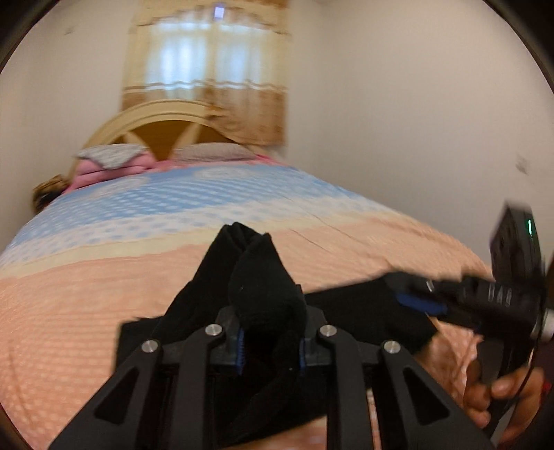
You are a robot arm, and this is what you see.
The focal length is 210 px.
For this photo, is the point at pixel (262, 283) or the surface at (253, 173) closer to the camera?
The point at pixel (262, 283) is in front.
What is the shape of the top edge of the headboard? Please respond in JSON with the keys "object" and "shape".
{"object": "headboard", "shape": "arched"}
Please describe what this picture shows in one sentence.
In a bedroom with pale walls, a black gripper holds up dark fabric above a bed while a person's hand grasps another black device at the right.
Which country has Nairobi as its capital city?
Nairobi is the capital city of Kenya.
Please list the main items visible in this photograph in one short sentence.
The photograph shows a bed, a headboard, curtains, pillows, black fabric, gripper jaws and a hand holding a black device.
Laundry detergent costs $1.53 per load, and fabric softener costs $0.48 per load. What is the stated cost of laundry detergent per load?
Laundry detergent costs $1.53 per load.
